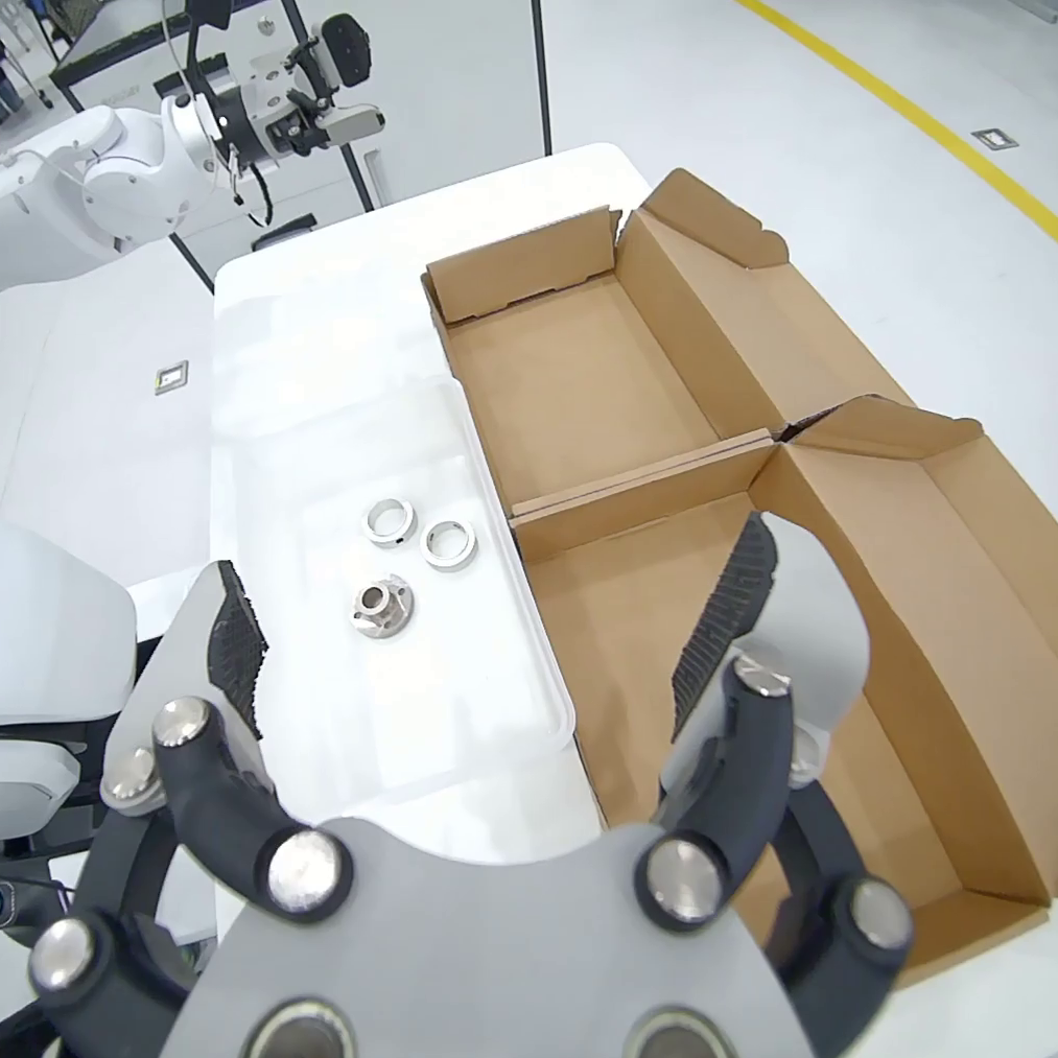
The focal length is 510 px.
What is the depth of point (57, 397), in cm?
175.1
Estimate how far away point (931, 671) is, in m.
0.289
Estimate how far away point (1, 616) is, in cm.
38.5
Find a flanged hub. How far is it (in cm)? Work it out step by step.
Pixel: (379, 610)
Edge pixels: (359, 631), (409, 586)
Apparent size = sqrt((409 - 359)^2 + (631 - 586)^2) = 67 px
True size: about 5.4 cm
Distance from the camera = focal length * true size / apparent size = 510 * 5.4 / 67 = 41.1 cm
